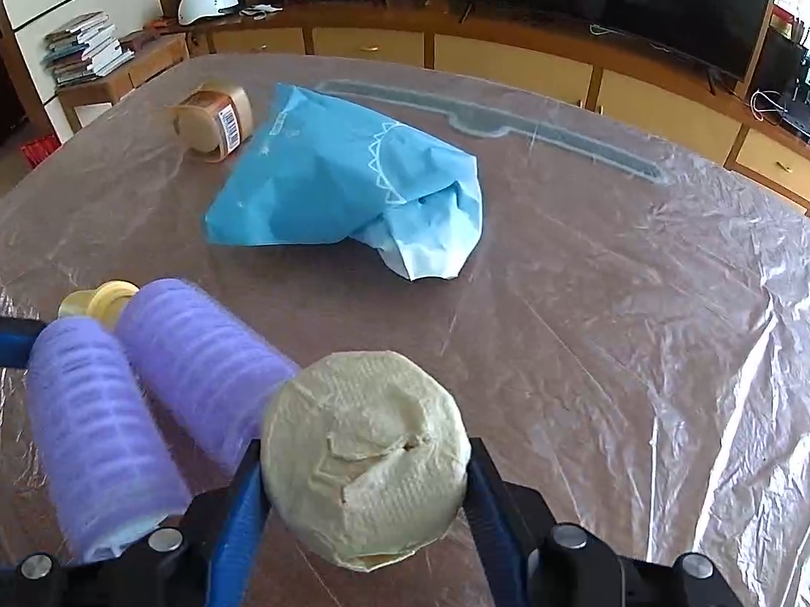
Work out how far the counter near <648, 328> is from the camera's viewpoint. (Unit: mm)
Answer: 176 millimeters
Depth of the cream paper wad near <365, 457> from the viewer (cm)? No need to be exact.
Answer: 10 centimeters
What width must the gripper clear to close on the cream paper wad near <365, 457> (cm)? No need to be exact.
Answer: 5 centimeters
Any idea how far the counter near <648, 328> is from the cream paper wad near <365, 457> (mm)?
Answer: 152 millimeters
